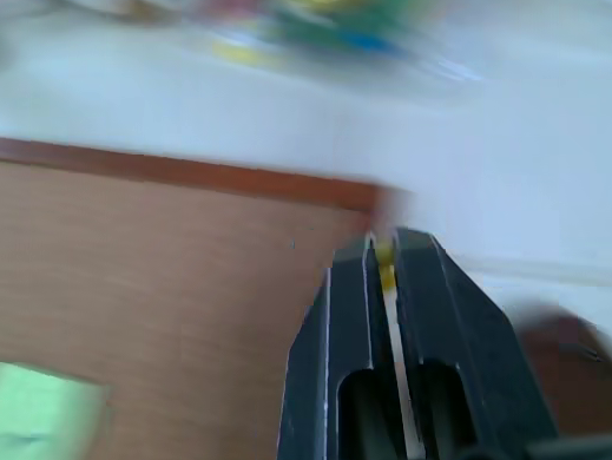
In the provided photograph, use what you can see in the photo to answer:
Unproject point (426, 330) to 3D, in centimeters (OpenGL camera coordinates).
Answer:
(1.7, -1.4, -6.5)

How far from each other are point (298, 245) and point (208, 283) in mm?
47

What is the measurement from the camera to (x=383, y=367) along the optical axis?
0.067 meters

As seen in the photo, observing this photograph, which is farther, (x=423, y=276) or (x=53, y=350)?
(x=53, y=350)

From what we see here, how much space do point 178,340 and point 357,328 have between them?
15.1 cm

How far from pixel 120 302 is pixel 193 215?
0.185 ft

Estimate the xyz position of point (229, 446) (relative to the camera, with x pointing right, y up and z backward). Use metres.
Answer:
(-0.029, -0.083, -0.178)

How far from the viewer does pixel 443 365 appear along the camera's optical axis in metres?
0.061

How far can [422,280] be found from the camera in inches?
2.91

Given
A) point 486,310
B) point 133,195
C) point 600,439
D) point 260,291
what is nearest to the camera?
point 600,439

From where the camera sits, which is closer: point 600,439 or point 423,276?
point 600,439

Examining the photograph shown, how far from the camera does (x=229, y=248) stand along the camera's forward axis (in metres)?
0.231

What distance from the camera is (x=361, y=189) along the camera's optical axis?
0.253 meters

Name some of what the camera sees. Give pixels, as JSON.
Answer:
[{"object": "small yellow pushpin", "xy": [386, 269]}]

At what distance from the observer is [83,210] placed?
0.804 feet

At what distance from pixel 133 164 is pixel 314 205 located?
4.12 inches

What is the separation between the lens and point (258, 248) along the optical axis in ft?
0.757

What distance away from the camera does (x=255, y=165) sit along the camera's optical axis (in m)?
0.269
